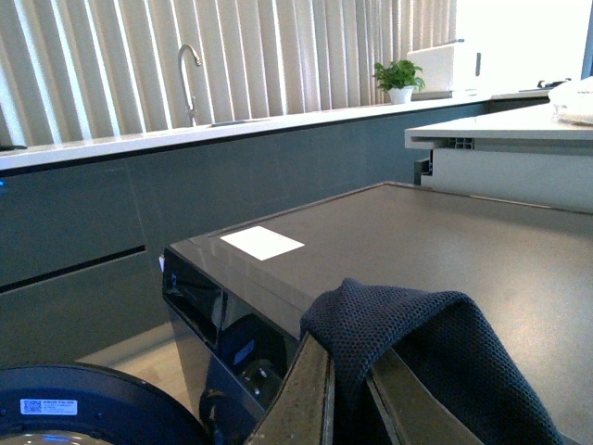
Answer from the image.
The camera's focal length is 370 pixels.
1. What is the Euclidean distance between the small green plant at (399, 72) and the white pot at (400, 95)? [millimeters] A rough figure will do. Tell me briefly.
Roughly 140 mm.
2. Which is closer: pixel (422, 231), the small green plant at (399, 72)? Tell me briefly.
Closer: pixel (422, 231)
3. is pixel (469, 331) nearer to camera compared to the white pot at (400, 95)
Yes.
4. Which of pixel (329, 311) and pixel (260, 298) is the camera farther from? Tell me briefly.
It's pixel (260, 298).
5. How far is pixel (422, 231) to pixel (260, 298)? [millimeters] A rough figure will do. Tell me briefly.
I'd say 276 mm.
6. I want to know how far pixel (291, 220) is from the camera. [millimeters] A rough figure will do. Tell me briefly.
Around 639 mm.
